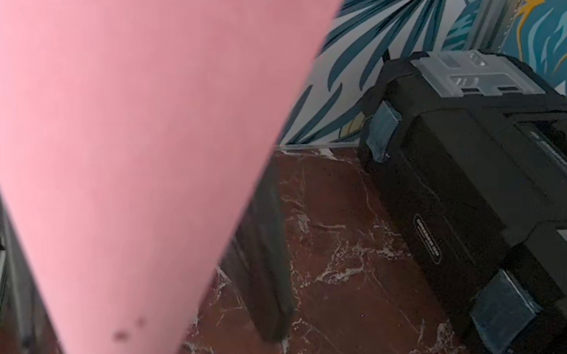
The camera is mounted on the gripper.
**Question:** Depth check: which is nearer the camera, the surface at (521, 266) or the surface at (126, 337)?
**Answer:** Pretty sure it's the surface at (126, 337).

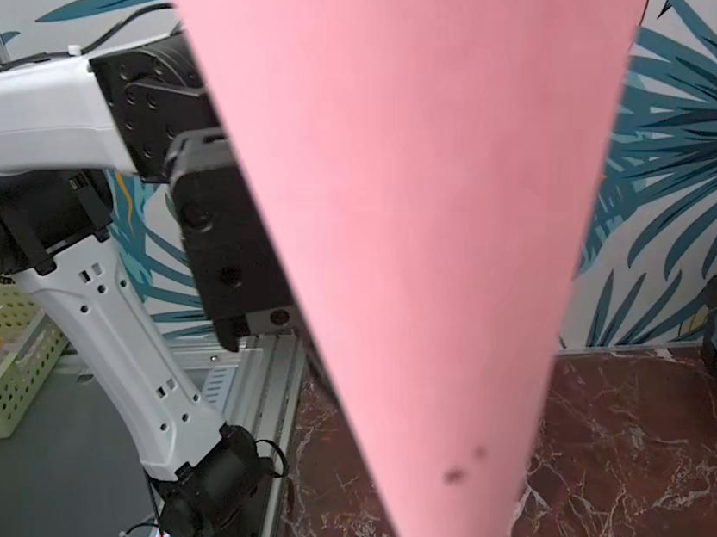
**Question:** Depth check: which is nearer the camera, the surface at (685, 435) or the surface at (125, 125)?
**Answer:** Pretty sure it's the surface at (125, 125).

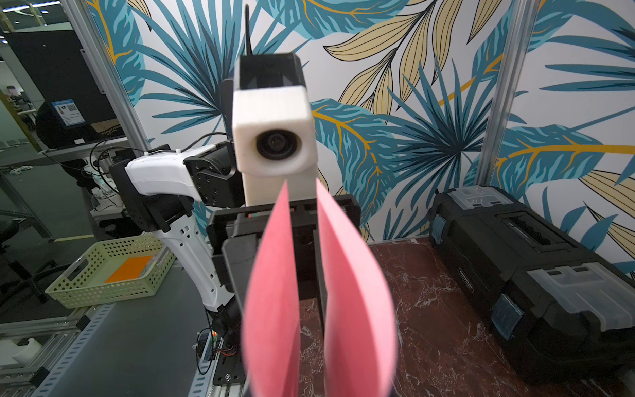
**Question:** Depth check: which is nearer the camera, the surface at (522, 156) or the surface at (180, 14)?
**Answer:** Pretty sure it's the surface at (180, 14).

